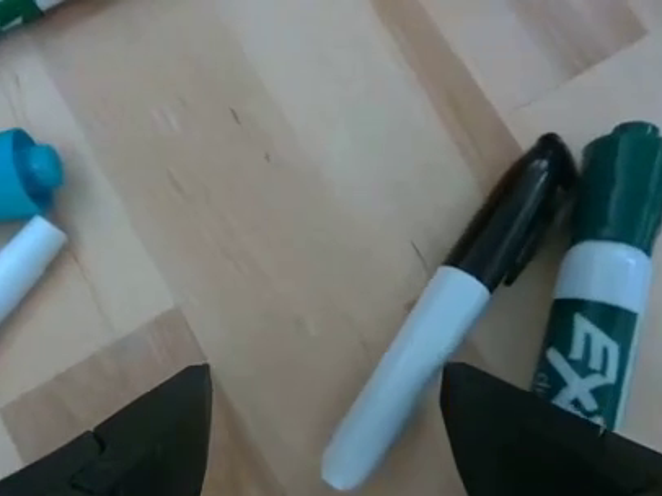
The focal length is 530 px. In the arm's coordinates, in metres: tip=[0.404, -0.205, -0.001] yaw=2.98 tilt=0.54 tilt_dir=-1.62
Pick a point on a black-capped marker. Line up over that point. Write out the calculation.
Black-capped marker: at (444, 310)
Going straight down, the gripper lands at: (332, 391)
Gap right in the picture ≈ 0.024 m
Gap up in the picture ≈ 0.017 m
Picture right, in the arm's axes = (cos(yaw), sin(yaw)) = (cos(2.98), sin(2.98)) = (-0.987, 0.161)
Picture up, in the arm's axes = (-sin(yaw), cos(yaw)) = (-0.161, -0.987)
Move = gap right * picture right + gap up * picture up = 0.024 * (-0.987, 0.161) + 0.017 * (-0.161, -0.987) = (-0.026, -0.013) m
Goal = tip + move = (0.404, -0.205) + (-0.026, -0.013) = (0.378, -0.218) m
Distance to move = sqrt((-0.026)^2 + (-0.013)^2) = 0.029 m
Lined up to begin with (within 0.02 m)? 0.029 >= 0.02, so no
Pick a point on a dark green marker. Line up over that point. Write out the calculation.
Dark green marker: at (599, 279)
Going straight down, the gripper lands at: (332, 391)
Gap right in the picture ≈ 0.053 m
Gap up in the picture ≈ 0.022 m
Picture right, in the arm's axes = (cos(yaw), sin(yaw)) = (cos(2.98), sin(2.98)) = (-0.987, 0.161)
Picture up, in the arm's axes = (-sin(yaw), cos(yaw)) = (-0.161, -0.987)
Move = gap right * picture right + gap up * picture up = 0.053 * (-0.987, 0.161) + 0.022 * (-0.161, -0.987) = (-0.056, -0.013) m
Goal = tip + move = (0.404, -0.205) + (-0.056, -0.013) = (0.348, -0.218) m
Distance to move = sqrt((-0.056)^2 + (-0.013)^2) = 0.057 m
Lined up to begin with (within 0.02 m)? 0.057 >= 0.02, so no
